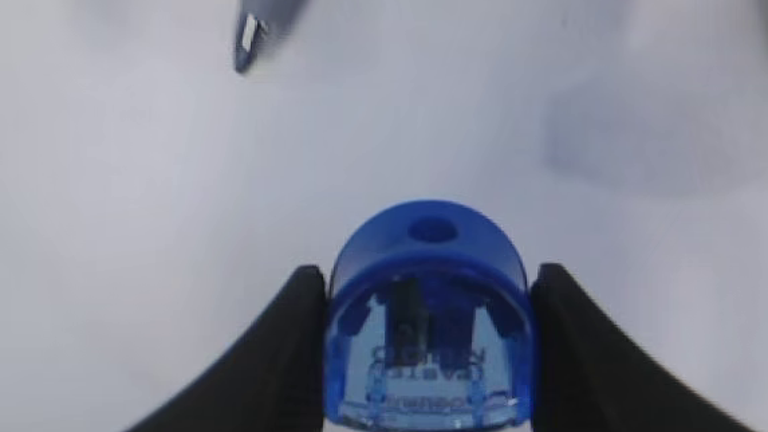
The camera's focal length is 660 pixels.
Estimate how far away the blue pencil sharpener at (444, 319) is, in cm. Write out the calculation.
Physical size ≈ 3.2 cm
Opposite edges: (329, 319), (532, 319)
Size in the image = 532 − 329 = 203 px
Distance from the camera = focal length × physical size / size in the image = 660 × 3.2 / 203 = 10.4 cm
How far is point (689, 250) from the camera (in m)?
0.177
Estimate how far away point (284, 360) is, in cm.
8.5
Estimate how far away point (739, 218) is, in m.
0.171
